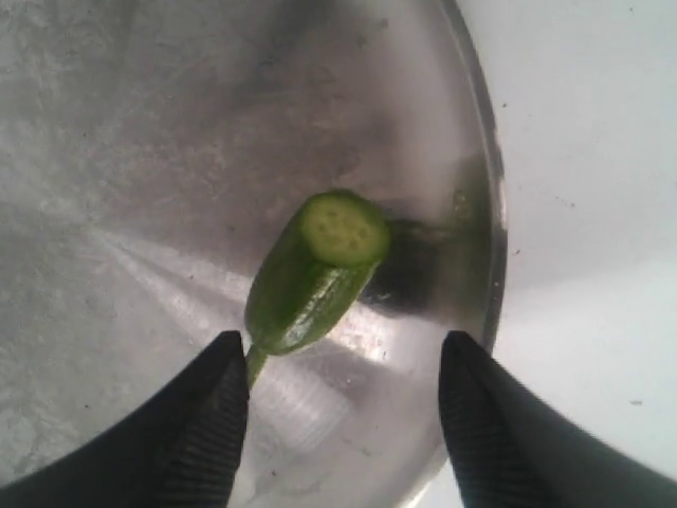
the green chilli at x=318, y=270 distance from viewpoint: 13.6 centimetres
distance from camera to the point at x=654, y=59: 12.1 centimetres
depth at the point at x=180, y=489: 7.5 centimetres
